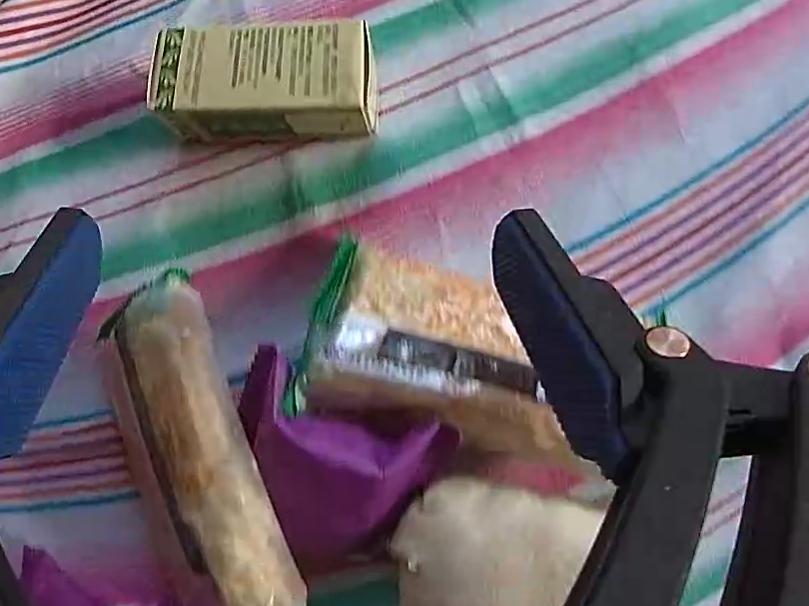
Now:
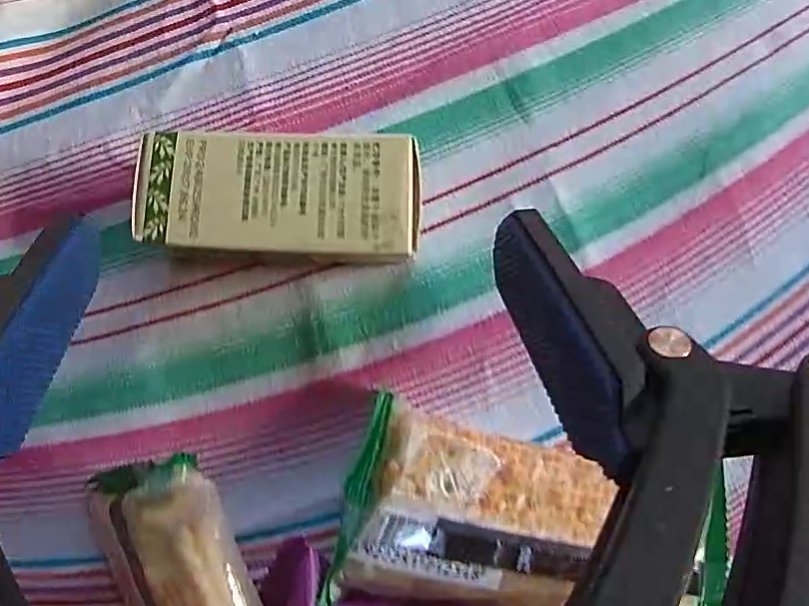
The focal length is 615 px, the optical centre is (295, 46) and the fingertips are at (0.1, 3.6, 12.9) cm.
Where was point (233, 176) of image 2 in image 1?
[225, 55]
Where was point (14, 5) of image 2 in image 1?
out of view
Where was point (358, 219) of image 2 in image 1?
[320, 80]
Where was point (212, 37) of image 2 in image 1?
out of view
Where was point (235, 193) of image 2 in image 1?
[226, 66]
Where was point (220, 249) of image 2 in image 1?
[214, 111]
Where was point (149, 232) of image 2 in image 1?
[160, 101]
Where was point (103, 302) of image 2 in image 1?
[124, 182]
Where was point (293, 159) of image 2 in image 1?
[271, 40]
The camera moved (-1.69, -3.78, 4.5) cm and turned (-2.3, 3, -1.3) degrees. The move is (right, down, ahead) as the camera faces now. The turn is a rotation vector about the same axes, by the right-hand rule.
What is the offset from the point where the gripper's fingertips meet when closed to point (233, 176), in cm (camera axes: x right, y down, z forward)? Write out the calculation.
In image 1: (225, 55)
Lens distortion: small
Without the rotation = (225, 55) rotated by (2.3, -3, 1.3) degrees = (192, 28)
Disparity in y = 28 - 176 = -148 px
Pixels from centre = 28 - 46 = -18 px
Depth = (focal length * move down - pixels from centre * move ahead) / disparity = (615 * (-3.78) - (-18) * 4.5) / (-148) = (-2324.7 - (-81)) / (-148) = -2243.7 / (-148) = 15.2 cm
Right of the camera = (x - centre x) * depth / focal length = (233 - 295) * 15.2 / 615 = -1.5 cm
Down from the camera = (y - centre y) * depth / focal length = (176 - 46) * 15.2 / 615 = 3.2 cm
Offset = (right, down, depth) - fingertips = (-1.5, 3.2, 15.2) - (0.1, 3.6, 12.9) = (-1.6, -0.4, 2.3) cm
Would the fingertips close on that exact spot? no
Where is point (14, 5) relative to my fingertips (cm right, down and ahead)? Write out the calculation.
In image 1: out of view, so can't triangulate
Depth: about 20.9 cm
Right of the camera: about -10.3 cm
Down from the camera: about -1.5 cm
Offset = (right, down, depth) - fingertips = (-10.3, -1.5, 20.9) - (0.1, 3.6, 12.9) = (-10.4, -5.1, 8.0) cm
Would the fingertips close on that exact spot? no
